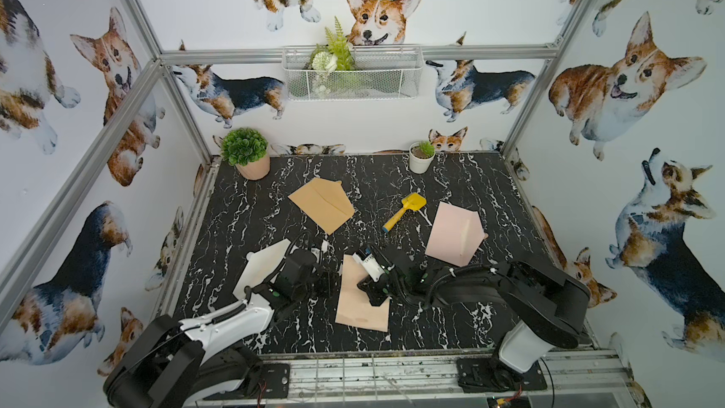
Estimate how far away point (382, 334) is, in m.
0.822
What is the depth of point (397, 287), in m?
0.706
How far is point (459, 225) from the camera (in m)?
1.033
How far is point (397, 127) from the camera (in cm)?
120.2
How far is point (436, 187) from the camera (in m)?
1.145
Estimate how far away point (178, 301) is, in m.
0.881
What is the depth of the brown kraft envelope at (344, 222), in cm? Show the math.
Edges: (334, 233), (355, 210)
Real size ≈ 10.7 cm
Size in pixels = sqrt((355 - 334)^2 + (233 - 210)^2) = 31 px
Focal length ≈ 310 px
Distance = focal length * real size / size in pixels = 310 * 10.7 / 31 = 107.0 cm
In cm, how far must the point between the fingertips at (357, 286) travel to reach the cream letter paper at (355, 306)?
5.3
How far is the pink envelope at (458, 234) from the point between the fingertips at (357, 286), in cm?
37.0
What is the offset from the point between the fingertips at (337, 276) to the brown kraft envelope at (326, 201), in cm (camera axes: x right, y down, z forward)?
-4.3, -19.4, 22.1
